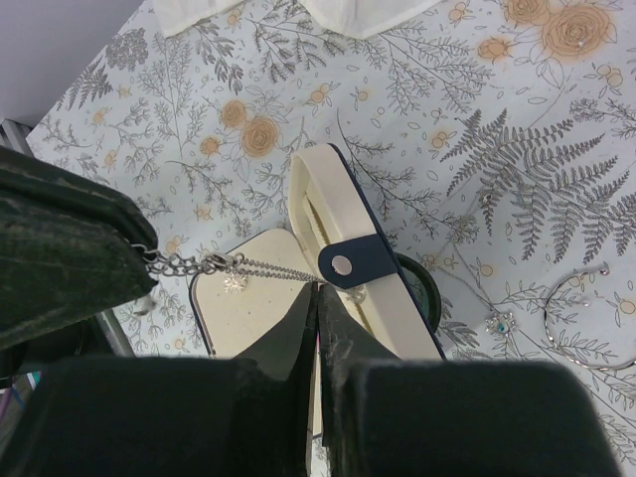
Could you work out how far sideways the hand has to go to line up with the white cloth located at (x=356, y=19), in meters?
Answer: right 0.030m
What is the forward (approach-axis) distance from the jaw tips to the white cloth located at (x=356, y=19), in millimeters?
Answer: 286mm
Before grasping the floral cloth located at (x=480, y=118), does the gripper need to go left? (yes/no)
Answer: no
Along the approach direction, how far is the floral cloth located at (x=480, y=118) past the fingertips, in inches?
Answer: 7.2in
